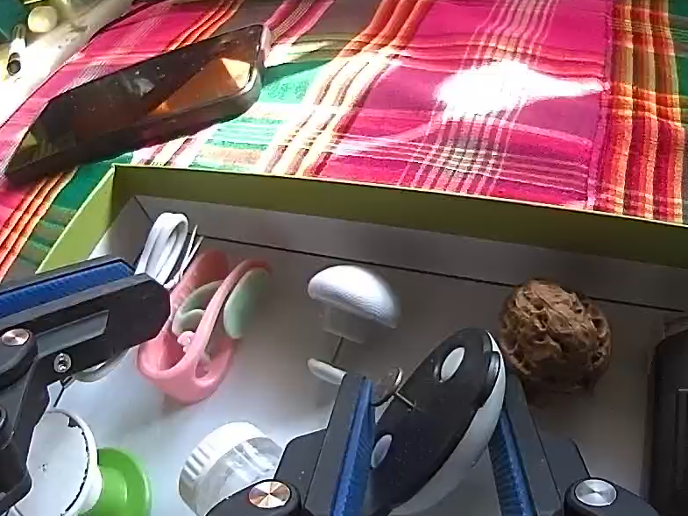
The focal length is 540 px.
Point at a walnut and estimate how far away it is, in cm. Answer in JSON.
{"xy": [556, 335], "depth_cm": 11.4}
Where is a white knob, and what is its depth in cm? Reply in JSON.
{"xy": [352, 300], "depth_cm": 13.1}
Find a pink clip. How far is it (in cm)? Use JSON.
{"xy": [205, 342], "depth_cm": 13.8}
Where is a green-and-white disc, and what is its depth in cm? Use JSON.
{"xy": [87, 483], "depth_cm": 10.0}
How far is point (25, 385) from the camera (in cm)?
8.6
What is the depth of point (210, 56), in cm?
25.4
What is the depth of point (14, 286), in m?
0.112
